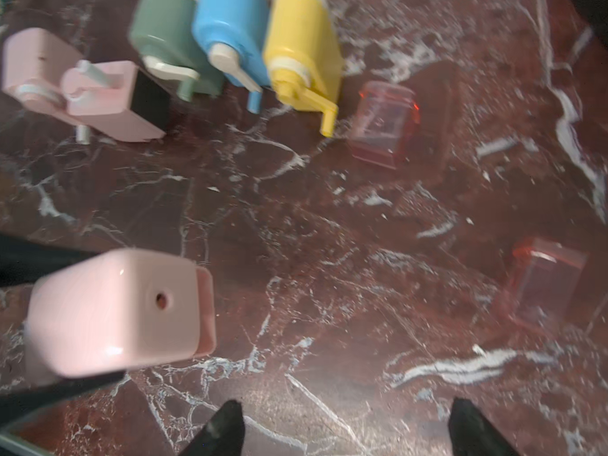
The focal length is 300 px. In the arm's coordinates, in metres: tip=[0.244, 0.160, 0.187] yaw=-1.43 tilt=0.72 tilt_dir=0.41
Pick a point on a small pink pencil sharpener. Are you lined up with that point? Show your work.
Small pink pencil sharpener: at (121, 311)
Where the gripper would land, going straight down: (391, 353)
Error right in the picture: about -0.108 m
Error up in the picture: about 0.029 m
Picture right, in the arm's axes = (cos(yaw), sin(yaw)) = (cos(-1.43), sin(-1.43)) = (0.140, -0.990)
Picture up, in the arm's axes = (-sin(yaw), cos(yaw)) = (0.990, 0.140)
Move = error right * picture right + error up * picture up = -0.108 * (0.140, -0.990) + 0.029 * (0.990, 0.140) = (0.014, 0.111) m
Target = tip + move = (0.244, 0.160) + (0.014, 0.111) = (0.258, 0.271) m
Distance to move = sqrt(0.014^2 + 0.111^2) = 0.112 m
Lined up (within 0.02 m)? 0.112 >= 0.02, so no
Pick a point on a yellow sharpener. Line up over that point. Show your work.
Yellow sharpener: at (303, 58)
Where the gripper would land, going straight down: (391, 353)
Error right in the picture: about -0.058 m
Error up in the picture: about 0.216 m
Picture right, in the arm's axes = (cos(yaw), sin(yaw)) = (cos(-1.43), sin(-1.43)) = (0.140, -0.990)
Picture up, in the arm's axes = (-sin(yaw), cos(yaw)) = (0.990, 0.140)
Move = error right * picture right + error up * picture up = -0.058 * (0.140, -0.990) + 0.216 * (0.990, 0.140) = (0.206, 0.088) m
Target = tip + move = (0.244, 0.160) + (0.206, 0.088) = (0.450, 0.248) m
Distance to move = sqrt(0.206^2 + 0.088^2) = 0.224 m
Lined up before the move (within 0.02 m)? 0.224 >= 0.02, so no
